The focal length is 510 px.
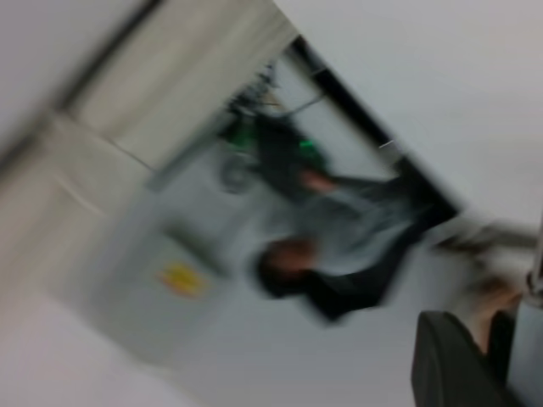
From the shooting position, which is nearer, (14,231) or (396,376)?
(14,231)

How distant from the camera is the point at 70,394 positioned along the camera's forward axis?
299.8cm

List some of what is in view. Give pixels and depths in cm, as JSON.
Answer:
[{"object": "blurred person", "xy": [339, 271], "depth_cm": 193.3}, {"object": "blue spoon", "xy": [536, 339], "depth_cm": 10.8}]

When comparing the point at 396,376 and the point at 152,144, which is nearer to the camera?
the point at 152,144

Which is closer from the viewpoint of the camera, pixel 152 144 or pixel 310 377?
pixel 152 144

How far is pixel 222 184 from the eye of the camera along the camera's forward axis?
297.2cm

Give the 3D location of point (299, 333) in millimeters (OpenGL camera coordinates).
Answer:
(192, -758, -3119)

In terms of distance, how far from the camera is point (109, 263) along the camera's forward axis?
3133 millimetres

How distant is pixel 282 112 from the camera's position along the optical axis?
61.73 inches

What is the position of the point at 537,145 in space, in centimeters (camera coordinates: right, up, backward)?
(27.3, 6.4, -52.7)

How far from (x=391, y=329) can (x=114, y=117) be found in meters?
1.94

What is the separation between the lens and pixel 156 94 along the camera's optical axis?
2.661ft

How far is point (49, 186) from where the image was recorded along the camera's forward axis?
2.624ft

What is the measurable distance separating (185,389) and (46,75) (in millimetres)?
2801

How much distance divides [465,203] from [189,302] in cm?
255.5

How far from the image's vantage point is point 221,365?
10.415 feet

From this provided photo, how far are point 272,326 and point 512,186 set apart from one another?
2.65 m

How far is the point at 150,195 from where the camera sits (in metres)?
3.14
